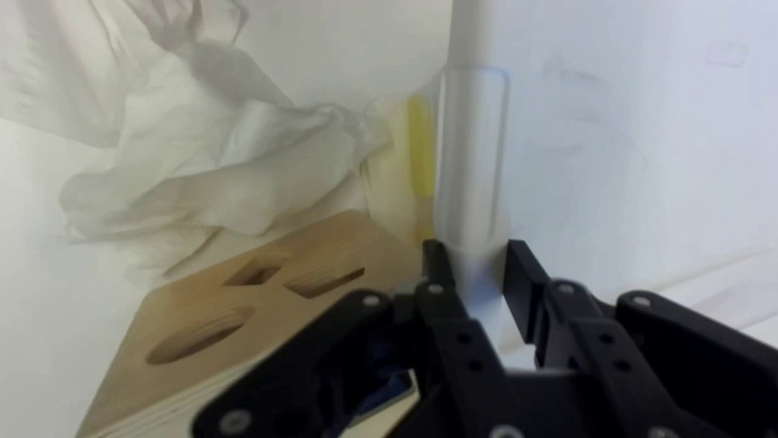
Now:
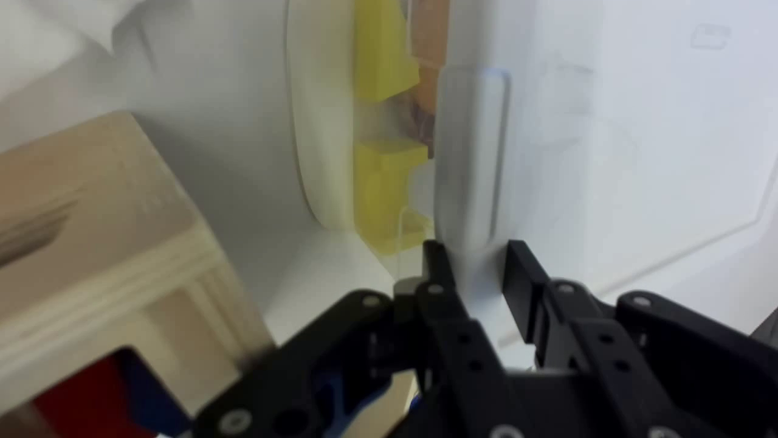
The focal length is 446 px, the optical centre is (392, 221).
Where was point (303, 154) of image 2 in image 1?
hidden
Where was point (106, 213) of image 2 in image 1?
[383, 263]
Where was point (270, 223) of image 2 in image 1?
hidden
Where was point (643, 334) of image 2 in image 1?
on the gripper
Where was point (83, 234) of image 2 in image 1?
[377, 272]
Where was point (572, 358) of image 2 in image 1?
on the gripper
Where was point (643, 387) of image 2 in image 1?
on the gripper
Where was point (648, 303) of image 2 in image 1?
on the gripper
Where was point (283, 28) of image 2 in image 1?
hidden
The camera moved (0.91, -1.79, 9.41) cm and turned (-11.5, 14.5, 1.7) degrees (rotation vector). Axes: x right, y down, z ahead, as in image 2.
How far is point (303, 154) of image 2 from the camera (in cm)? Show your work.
Same point in image 1: hidden, so can't triangulate
Estimated depth ≈ 24.7 cm
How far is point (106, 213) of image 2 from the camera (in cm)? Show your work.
Same point in image 1: (383, 263)
Lens distortion: small
Corrected for the turn = (383, 263) rotated by (11.5, -14.5, -1.7) degrees = (267, 175)
Shift in x = 267 − 106 = 161 px
Pixels from centre = 267 − 392 = -125 px
Depth = (focal length × move right − pixels from centre × move ahead) ÷ shift = (446 × 0.91 − (-125) × 9.41) ÷ 161 = (405.86 − (-1176.25)) ÷ 161 = 1582.11 ÷ 161 = 9.8 cm
